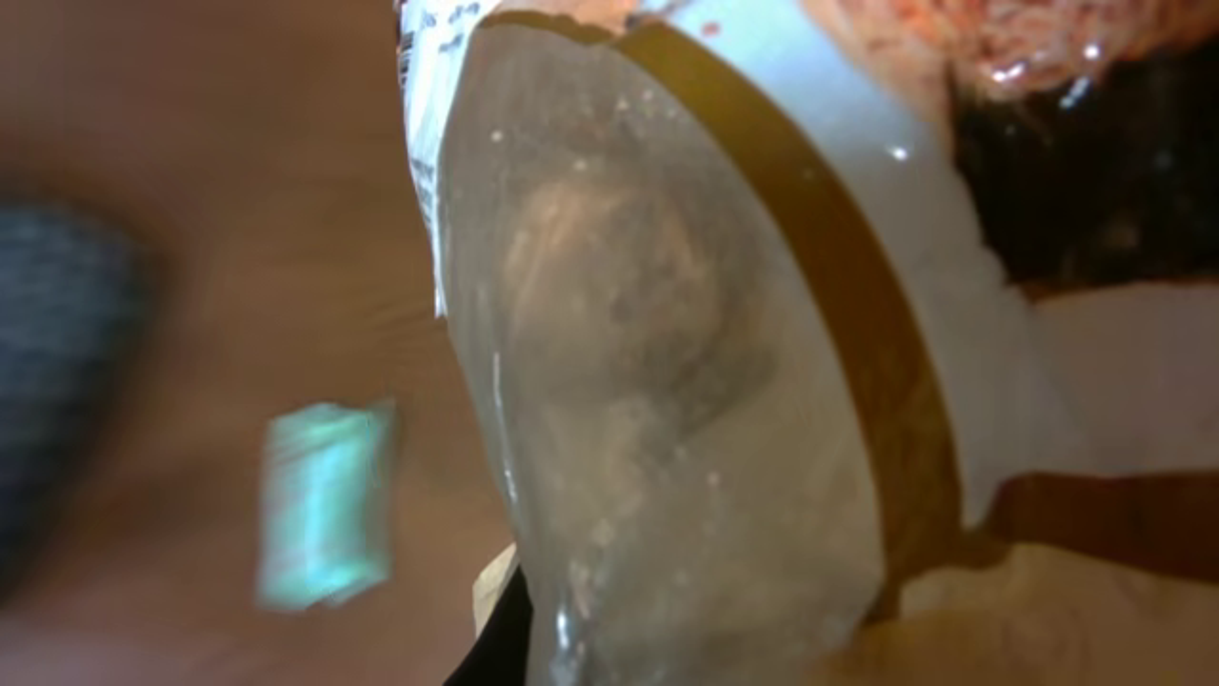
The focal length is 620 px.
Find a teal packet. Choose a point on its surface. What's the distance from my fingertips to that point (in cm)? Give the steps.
Where the fingertips would meet: pixel (602, 567), depth: about 9.5 cm
Teal packet: pixel (324, 564), depth: about 43.3 cm
Forward = object depth - fingertip depth = 43.3 - 9.5 = 33.8 cm
Right of the fingertips: about -19.7 cm
Down from the fingertips: about 12.3 cm
Total distance = sqrt(forward^2 + right^2 + down^2) = sqrt(33.8^2 + (-19.7)^2 + 12.3^2) = 41.0 cm
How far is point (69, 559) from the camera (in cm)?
50.2
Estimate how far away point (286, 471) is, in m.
0.46
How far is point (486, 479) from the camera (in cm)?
41.6
